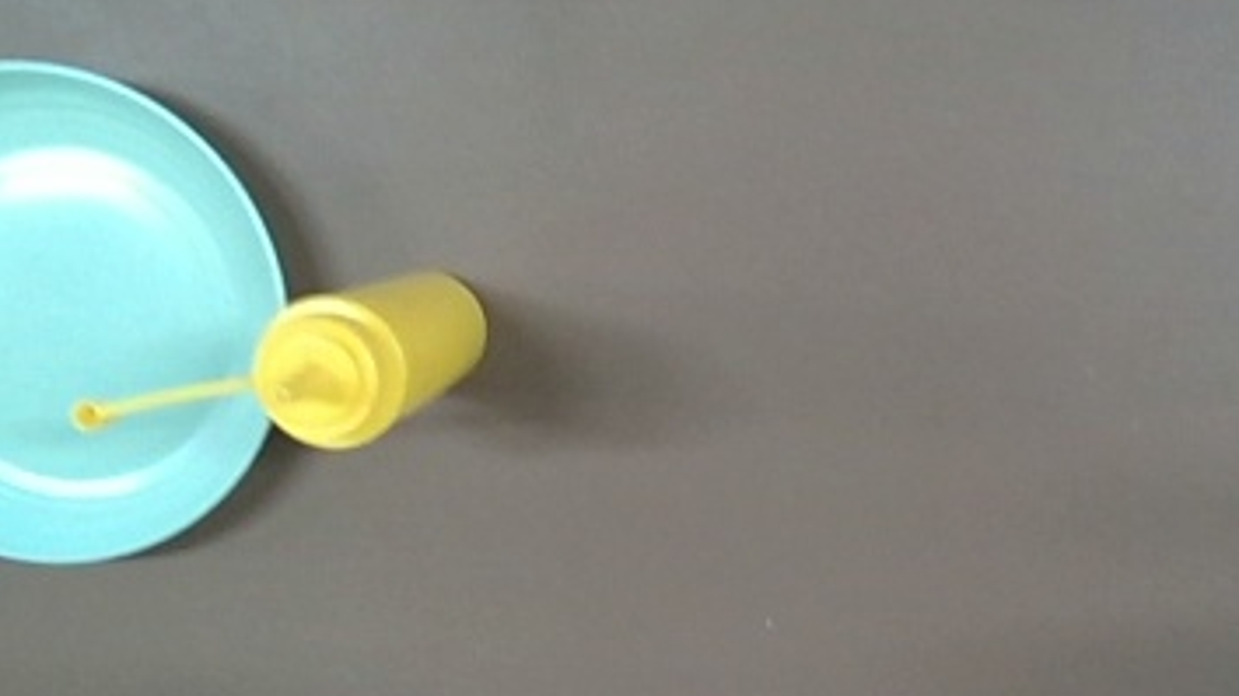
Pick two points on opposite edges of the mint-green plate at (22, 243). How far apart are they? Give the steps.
Physical span ≈ 19.9 cm
Edge pixels: (33, 64), (33, 561)
Span in the image = 561 − 64 = 497 px
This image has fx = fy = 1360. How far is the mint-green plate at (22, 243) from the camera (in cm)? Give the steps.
Distance = focal length × physical span / span in the image = 1360 × 19.9 / 497 = 54.5 cm
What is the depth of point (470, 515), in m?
0.57
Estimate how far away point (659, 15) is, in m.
0.54
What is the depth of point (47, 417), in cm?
55.7
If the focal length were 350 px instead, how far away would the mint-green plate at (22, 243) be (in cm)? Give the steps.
Distance = focal length × physical span / span in the image = 350 × 19.9 / 497 = 14.0 cm
